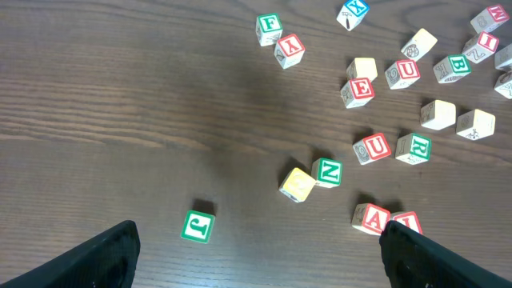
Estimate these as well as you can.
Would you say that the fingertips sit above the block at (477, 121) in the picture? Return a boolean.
False.
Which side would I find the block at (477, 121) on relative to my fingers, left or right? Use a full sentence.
Relative to my fingers, the block at (477, 121) is on my right.
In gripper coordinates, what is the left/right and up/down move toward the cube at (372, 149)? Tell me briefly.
It's 145 mm right and 78 mm down.
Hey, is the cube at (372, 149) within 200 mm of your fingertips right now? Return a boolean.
False
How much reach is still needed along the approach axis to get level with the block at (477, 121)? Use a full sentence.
Moving straight along its axis, the tool tip reaches the level of the block at (477, 121) after 263 mm.
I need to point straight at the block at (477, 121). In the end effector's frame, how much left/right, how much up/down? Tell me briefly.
It's 302 mm right and 55 mm down.
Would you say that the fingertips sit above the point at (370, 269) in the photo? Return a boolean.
True.
